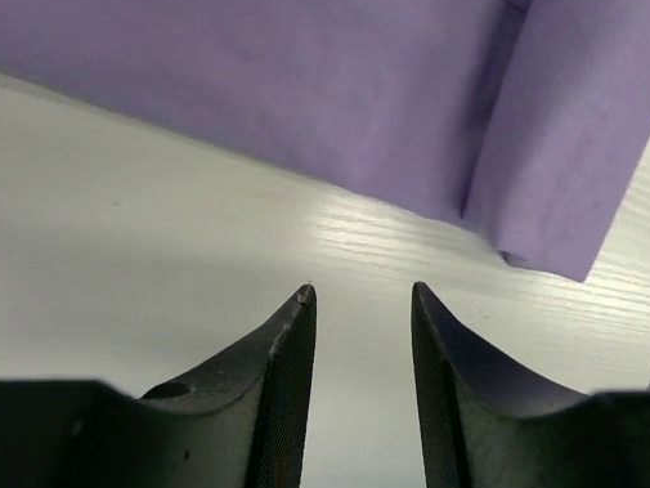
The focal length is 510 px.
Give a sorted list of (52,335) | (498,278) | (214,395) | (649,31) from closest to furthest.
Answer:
(214,395), (649,31), (52,335), (498,278)

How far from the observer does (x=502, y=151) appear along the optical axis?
181 mm

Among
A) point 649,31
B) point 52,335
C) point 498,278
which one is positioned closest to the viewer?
point 649,31

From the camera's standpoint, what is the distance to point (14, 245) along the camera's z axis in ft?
0.596

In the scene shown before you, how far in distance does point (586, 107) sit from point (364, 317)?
0.122m

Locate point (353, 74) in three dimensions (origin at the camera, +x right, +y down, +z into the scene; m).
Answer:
(0.011, -0.064, 0.189)

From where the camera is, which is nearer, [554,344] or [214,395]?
[214,395]

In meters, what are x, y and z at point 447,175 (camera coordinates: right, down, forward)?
(0.052, -0.029, 0.210)

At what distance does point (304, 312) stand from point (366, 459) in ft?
0.505

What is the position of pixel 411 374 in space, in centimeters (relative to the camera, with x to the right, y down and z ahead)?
(4.1, 6.1, 23.8)

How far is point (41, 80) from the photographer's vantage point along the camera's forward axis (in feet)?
0.552

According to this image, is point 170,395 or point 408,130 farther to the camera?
point 408,130

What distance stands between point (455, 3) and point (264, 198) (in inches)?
4.16

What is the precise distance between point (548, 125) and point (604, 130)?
26mm

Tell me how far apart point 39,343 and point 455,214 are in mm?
170

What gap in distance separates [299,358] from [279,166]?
101 mm

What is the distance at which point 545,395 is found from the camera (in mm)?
71

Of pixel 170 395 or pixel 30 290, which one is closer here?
pixel 170 395

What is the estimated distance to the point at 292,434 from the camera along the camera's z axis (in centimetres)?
10.2

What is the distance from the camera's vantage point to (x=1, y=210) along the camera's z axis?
0.178 metres

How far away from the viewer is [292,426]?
10.2cm

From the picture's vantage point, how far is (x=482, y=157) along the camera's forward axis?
0.191 meters

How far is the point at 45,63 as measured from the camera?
16.7 centimetres
